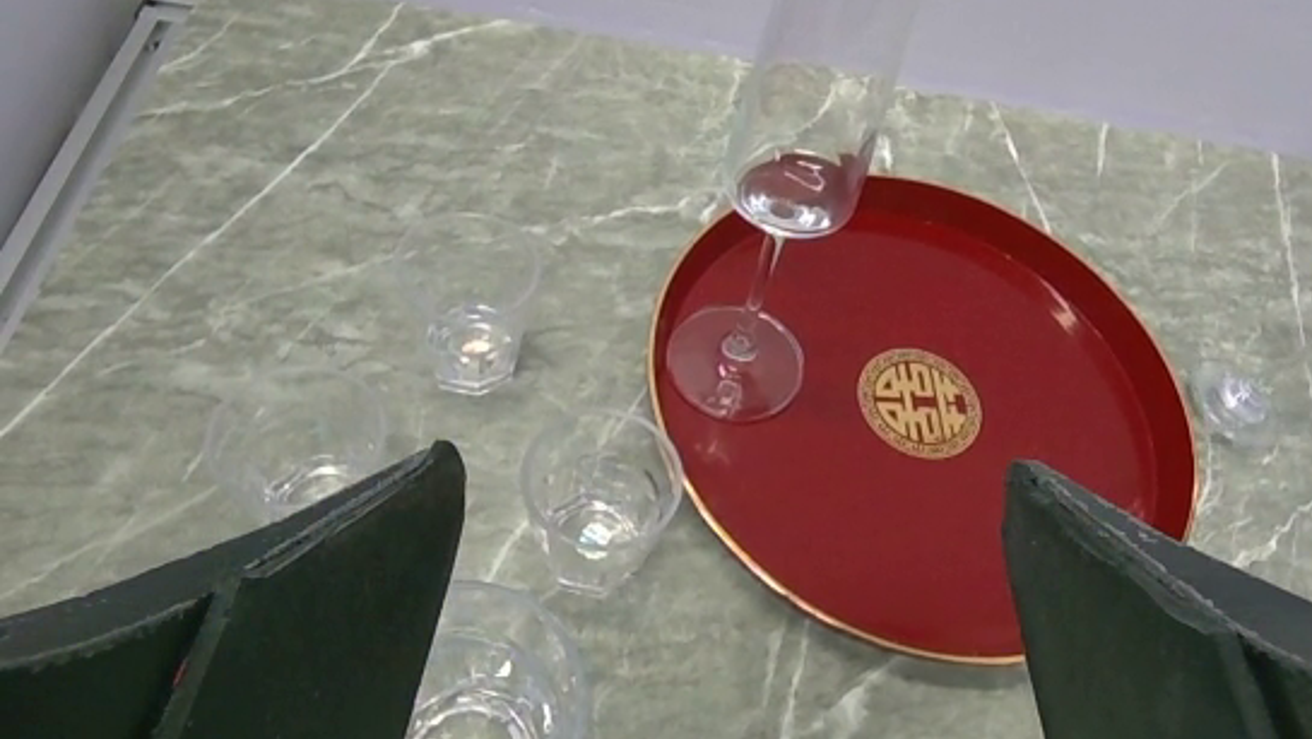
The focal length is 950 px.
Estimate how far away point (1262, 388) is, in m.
0.59
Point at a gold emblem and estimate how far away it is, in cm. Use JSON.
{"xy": [918, 400], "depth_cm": 51.8}
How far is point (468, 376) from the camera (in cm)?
46.5
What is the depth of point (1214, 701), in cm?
7.7
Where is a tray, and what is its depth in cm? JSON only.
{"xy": [971, 347], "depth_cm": 54.9}
